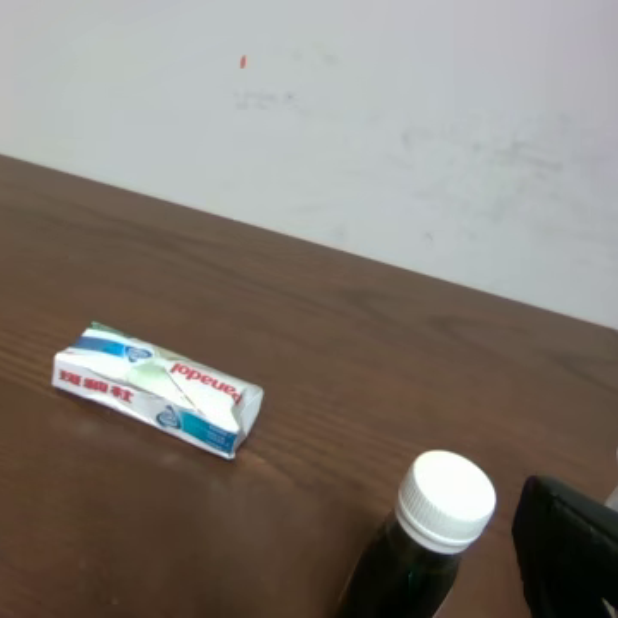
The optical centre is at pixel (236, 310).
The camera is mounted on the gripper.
With x right, y down, z forward as the camera axes, give the position of the bottle relative to the gripper's fingertips in centimeters. -> (5.9, 5.5, 9.5)
